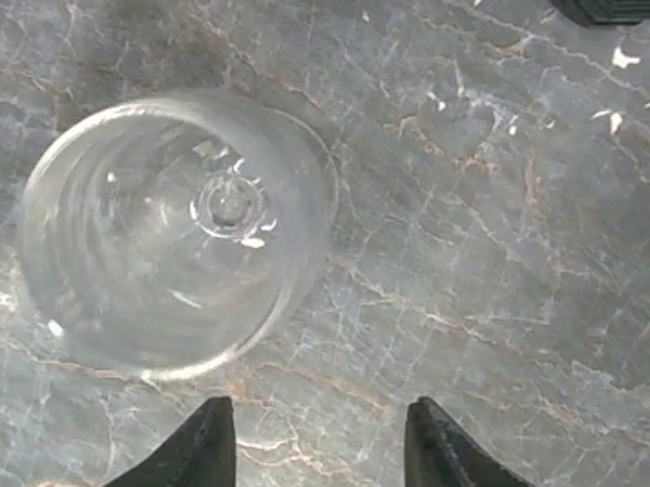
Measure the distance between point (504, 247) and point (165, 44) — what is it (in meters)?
0.166

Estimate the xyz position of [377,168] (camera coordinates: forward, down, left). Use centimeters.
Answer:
(33.9, -3.1, -2.2)

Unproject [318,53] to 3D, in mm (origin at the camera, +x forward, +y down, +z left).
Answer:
(334, -77, 2)

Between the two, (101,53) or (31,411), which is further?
(31,411)

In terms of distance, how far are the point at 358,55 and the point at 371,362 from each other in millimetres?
131

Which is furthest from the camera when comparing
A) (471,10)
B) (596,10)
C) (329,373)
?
(329,373)

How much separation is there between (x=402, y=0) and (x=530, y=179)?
0.296 feet

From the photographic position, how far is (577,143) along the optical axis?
335 mm

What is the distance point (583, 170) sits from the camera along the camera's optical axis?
1.103ft

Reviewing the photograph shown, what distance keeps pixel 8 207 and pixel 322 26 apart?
0.156 m

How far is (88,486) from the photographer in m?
0.363

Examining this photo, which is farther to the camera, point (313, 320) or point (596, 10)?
point (313, 320)

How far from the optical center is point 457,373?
0.349m

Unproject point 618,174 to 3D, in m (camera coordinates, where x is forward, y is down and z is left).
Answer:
(0.336, -0.029, -0.124)

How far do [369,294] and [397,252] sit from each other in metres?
0.022

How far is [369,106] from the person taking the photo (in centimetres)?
33.6

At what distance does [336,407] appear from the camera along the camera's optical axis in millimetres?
354

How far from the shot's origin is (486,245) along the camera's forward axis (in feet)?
1.120

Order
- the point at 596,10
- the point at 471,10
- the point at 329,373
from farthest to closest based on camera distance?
the point at 329,373, the point at 471,10, the point at 596,10

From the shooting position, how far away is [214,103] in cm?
33.8

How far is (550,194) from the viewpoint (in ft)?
1.108

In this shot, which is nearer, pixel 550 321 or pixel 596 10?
pixel 596 10

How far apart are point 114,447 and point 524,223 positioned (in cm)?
21.2
